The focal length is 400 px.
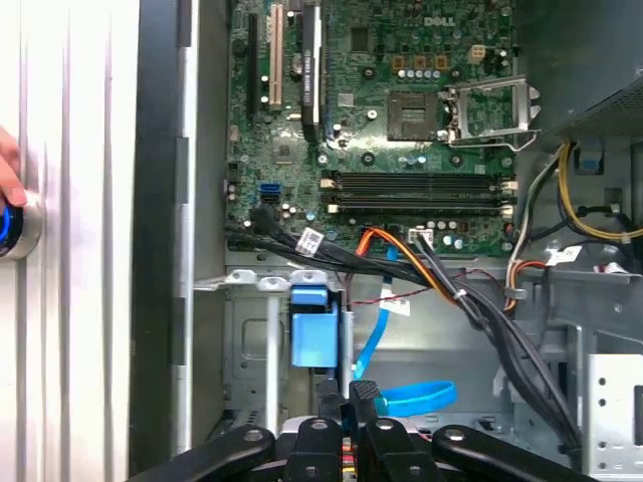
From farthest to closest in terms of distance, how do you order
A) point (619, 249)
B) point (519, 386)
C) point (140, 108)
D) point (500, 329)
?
1. point (619, 249)
2. point (500, 329)
3. point (519, 386)
4. point (140, 108)

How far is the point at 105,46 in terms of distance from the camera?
1.204ft

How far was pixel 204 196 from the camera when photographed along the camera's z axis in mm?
272

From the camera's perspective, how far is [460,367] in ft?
1.15

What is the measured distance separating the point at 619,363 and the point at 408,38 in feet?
0.94

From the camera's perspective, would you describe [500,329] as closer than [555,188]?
Yes

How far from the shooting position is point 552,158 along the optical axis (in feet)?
1.13

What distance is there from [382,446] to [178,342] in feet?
0.39

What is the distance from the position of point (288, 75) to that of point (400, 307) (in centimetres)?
21.6

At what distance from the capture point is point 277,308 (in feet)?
0.66

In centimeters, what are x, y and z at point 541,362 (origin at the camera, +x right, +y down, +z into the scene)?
(13.9, 7.3, 24.8)

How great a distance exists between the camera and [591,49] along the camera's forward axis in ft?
0.82

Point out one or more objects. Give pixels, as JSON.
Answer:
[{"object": "blue-lit button", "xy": [11, 215]}, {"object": "loose blue flat cable", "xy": [417, 397]}]

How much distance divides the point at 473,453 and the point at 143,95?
19.1 cm

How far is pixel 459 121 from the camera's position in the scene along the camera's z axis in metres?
0.33

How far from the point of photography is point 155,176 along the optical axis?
0.18 meters

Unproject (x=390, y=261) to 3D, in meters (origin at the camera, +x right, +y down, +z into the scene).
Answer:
(0.051, 0.012, 0.289)

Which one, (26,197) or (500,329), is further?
(26,197)
